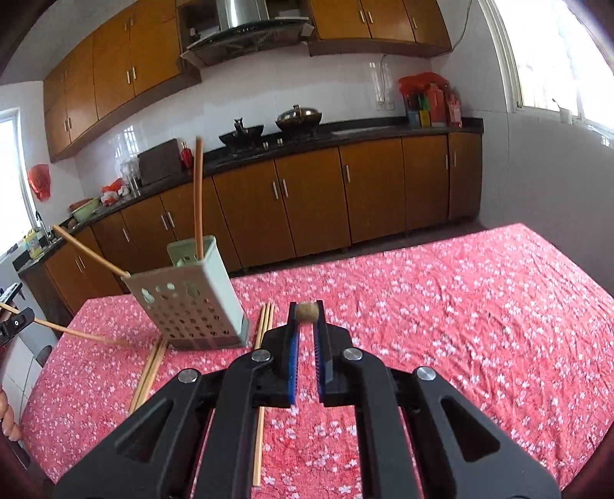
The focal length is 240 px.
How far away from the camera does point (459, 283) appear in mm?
322

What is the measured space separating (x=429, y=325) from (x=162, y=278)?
1.105 ft

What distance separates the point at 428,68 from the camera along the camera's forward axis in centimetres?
149.8

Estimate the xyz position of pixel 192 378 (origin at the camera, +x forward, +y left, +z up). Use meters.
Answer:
(0.061, 0.036, -0.041)

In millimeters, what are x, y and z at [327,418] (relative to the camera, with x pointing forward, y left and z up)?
(196, -21, -171)

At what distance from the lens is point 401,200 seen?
148.6 cm

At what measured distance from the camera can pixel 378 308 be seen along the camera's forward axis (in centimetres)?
32.2

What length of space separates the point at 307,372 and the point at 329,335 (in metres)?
0.197

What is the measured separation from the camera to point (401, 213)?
153.9cm

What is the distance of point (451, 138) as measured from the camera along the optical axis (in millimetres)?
1282

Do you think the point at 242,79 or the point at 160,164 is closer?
the point at 242,79

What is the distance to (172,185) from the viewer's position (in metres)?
1.262

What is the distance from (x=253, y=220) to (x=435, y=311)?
1.291 metres

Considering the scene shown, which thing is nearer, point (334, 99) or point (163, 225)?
point (163, 225)

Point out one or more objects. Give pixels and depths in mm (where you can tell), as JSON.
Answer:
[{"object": "pale green perforated utensil holder", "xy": [192, 303], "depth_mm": 257}, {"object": "group", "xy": [265, 330]}]

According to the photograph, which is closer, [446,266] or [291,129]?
[446,266]

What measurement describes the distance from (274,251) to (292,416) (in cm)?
139.2

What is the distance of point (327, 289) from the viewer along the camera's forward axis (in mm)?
380
